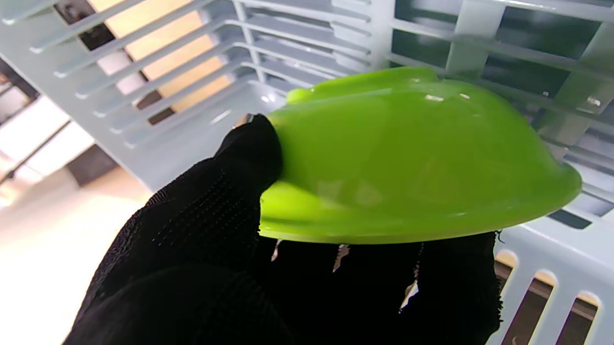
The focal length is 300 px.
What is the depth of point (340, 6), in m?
0.174
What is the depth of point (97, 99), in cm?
23.8
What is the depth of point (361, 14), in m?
0.165
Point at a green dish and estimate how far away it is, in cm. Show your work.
Position in the image: (419, 163)
Opposite edges: (283, 159), (546, 149)
Size in pixels = sqrt((546 - 283)^2 + (159 - 149)^2) = 263 px
Physical size: about 8.7 cm
Depth = focal length * physical size / size in pixels = 300 * 8.7 / 263 = 9.9 cm
